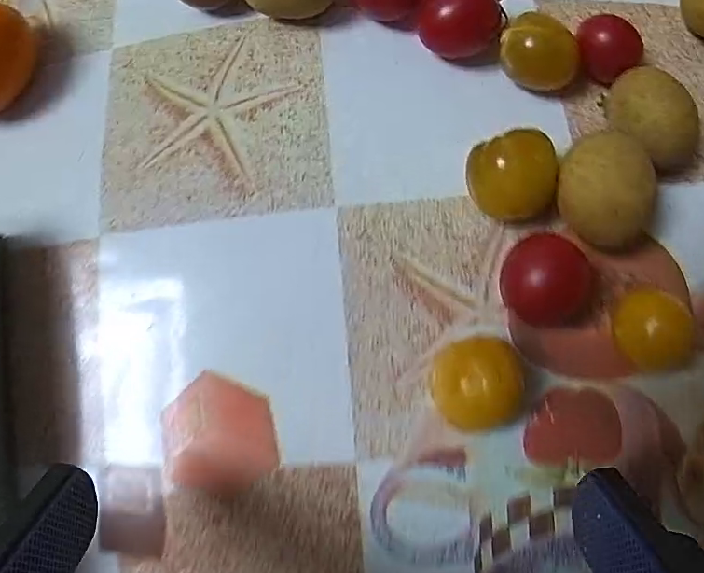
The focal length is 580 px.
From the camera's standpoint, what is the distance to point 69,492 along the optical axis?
0.091 metres

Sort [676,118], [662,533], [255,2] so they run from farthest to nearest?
[255,2] > [676,118] > [662,533]

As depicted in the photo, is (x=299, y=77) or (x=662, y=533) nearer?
(x=662, y=533)

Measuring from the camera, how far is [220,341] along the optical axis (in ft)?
0.469

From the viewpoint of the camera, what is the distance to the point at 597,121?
148 mm

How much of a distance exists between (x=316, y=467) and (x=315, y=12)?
0.405 ft

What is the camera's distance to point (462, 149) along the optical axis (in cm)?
14.9

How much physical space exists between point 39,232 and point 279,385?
85 millimetres

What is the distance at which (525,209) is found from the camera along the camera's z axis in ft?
0.432

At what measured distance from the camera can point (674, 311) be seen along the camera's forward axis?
121 mm

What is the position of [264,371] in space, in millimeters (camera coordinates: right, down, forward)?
(-22, 21, 141)

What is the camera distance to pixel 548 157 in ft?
0.422

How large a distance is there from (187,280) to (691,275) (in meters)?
0.137

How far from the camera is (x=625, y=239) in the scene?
12.9cm

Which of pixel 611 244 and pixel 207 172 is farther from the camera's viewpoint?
pixel 207 172

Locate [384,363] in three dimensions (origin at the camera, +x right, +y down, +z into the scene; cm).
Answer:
(0.8, 1.9, 14.0)

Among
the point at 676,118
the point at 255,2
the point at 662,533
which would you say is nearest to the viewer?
the point at 662,533

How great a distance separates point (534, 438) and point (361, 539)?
50 millimetres

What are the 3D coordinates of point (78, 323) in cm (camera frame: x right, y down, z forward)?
(-7.5, 1.0, 14.6)

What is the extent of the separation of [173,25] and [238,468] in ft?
0.434

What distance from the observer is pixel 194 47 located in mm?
159

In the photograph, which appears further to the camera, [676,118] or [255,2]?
[255,2]

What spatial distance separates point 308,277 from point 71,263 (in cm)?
6.9
